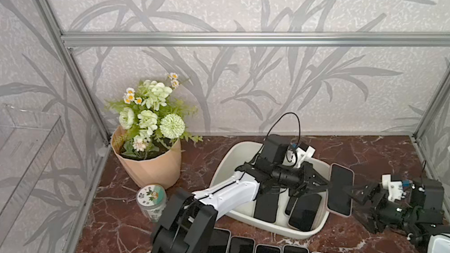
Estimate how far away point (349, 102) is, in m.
1.172
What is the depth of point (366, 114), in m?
1.216
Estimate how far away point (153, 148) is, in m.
0.967
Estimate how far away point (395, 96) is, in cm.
115.2
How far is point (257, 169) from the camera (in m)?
0.800
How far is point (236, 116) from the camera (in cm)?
121.4
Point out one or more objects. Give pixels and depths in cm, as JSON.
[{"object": "potted artificial flower plant", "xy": [147, 143], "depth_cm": 94.9}, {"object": "black phone in box", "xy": [303, 215], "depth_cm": 116.3}]
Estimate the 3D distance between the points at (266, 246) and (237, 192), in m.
0.308
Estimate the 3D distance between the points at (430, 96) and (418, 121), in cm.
11.1
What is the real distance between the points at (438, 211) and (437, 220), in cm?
2.2
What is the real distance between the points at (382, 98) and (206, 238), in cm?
86.2
